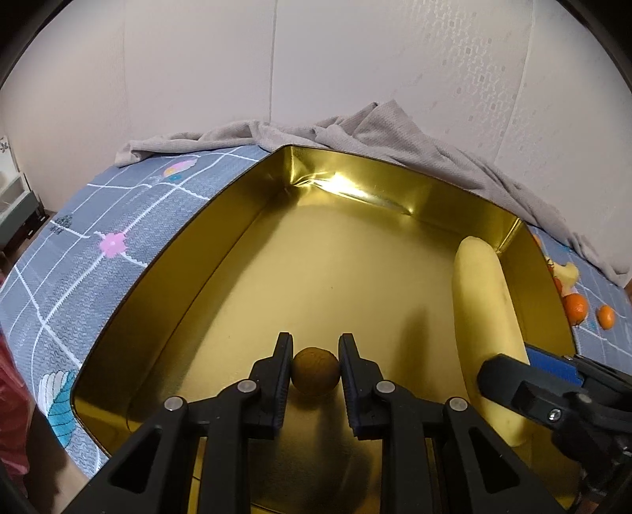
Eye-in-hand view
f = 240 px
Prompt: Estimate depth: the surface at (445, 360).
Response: 13.9 cm

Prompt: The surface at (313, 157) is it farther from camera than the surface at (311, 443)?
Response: yes

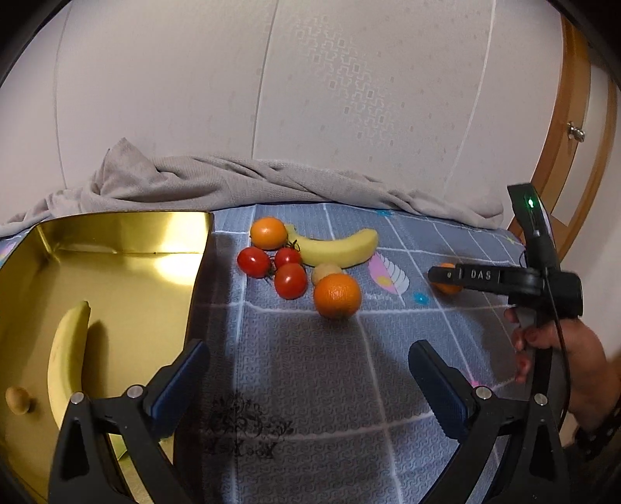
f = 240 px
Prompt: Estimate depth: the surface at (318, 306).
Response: 19.1 cm

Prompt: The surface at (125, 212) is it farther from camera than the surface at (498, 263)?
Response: no

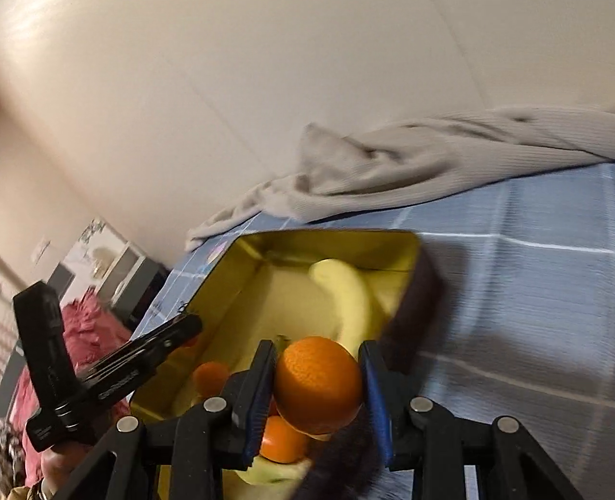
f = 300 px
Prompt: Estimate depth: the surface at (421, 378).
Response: 16.8 cm

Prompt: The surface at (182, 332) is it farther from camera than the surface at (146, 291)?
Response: no

